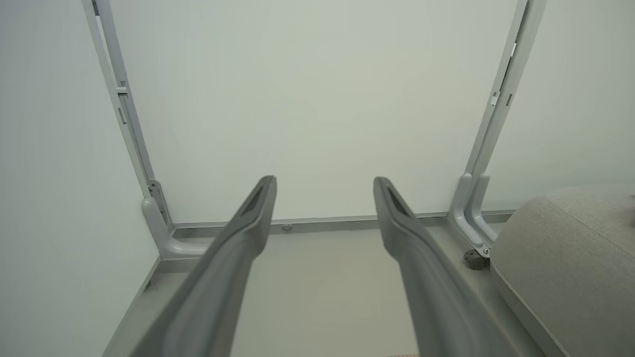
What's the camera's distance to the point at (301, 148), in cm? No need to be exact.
approximately 66 cm

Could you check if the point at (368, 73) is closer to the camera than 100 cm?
yes

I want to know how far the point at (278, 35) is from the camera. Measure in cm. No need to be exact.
approximately 53 cm

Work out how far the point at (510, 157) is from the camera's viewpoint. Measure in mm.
approximately 757 mm

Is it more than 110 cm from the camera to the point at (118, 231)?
no

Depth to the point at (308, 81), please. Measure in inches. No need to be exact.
approximately 23 in

